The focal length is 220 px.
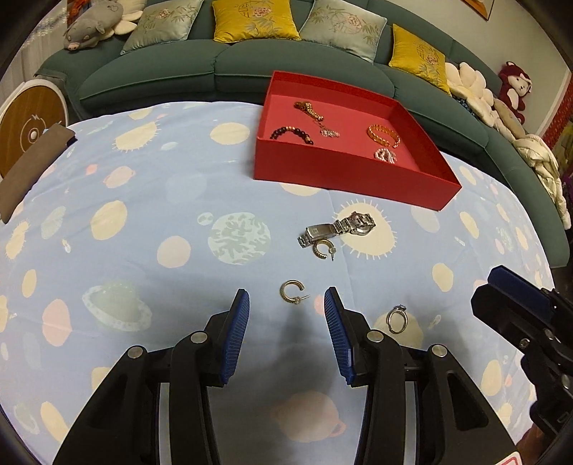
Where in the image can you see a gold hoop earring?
[292,292]

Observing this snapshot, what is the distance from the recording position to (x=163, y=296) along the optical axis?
0.462 ft

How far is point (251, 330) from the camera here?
0.141 metres

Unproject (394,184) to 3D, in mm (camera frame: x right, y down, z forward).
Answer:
(111, -58, 208)

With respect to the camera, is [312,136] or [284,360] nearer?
[284,360]

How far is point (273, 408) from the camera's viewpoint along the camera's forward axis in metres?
0.114

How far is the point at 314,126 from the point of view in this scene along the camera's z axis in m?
0.288

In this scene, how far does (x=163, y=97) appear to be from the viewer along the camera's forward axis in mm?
657

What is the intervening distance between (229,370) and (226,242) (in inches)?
4.49

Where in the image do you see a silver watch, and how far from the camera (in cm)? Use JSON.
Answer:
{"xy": [340, 227], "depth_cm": 19.0}

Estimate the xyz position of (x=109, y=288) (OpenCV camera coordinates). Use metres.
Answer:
(-0.143, 0.039, 0.132)

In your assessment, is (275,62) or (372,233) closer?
(372,233)

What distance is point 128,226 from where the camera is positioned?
163 mm

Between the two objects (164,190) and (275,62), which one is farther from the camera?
(275,62)

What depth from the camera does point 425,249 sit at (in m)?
0.203

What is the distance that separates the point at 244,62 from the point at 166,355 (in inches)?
33.67

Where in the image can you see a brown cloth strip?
(32, 168)

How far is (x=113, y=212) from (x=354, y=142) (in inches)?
12.28

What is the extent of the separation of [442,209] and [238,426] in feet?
1.062

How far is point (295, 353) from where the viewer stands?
0.137 m
